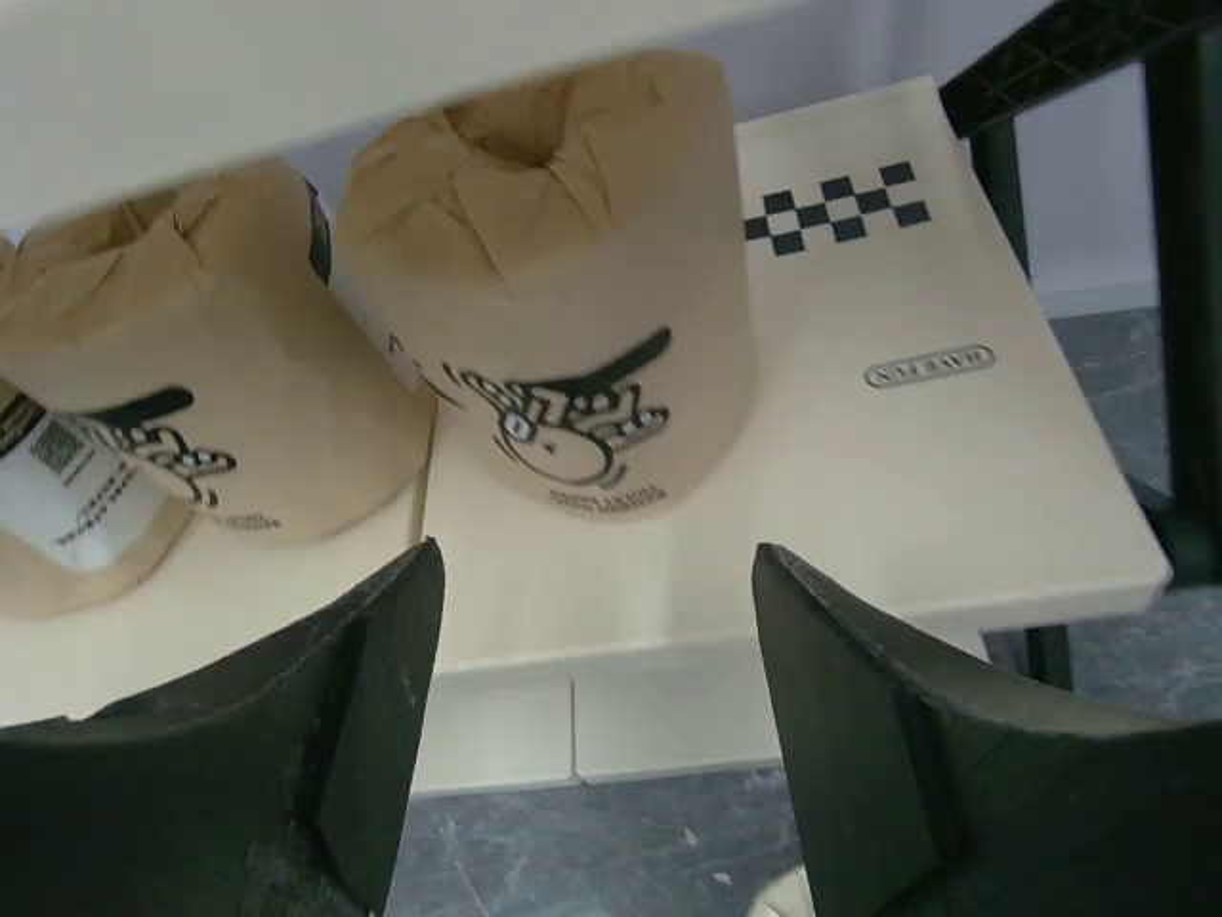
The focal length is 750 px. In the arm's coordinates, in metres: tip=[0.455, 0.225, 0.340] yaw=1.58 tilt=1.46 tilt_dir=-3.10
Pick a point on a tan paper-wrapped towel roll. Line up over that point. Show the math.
Tan paper-wrapped towel roll: pixel (541, 230)
Spot straight below the gripper: (757, 813)
Gap right in the image ~ -0.006 m
Gap up in the image ~ 0.072 m
Image right, in the arm's axes = (cos(yaw), sin(yaw)) = (cos(1.58), sin(1.58)) = (-0.009, 1.000)
Image up, in the arm's axes = (-sin(yaw), cos(yaw)) = (-1.000, -0.009)
Move = gap right * image right + gap up * image up = -0.006 * (-0.009, 1.000) + 0.072 * (-1.000, -0.009) = (-0.072, -0.007) m
Target = tip + move = (0.455, 0.225) + (-0.072, -0.007) = (0.383, 0.218) m
Length of the move = sqrt((-0.072)**2 + (-0.007)**2) = 0.072 m
Lined up before the move (within 0.02 m)? 0.072 >= 0.02, so no
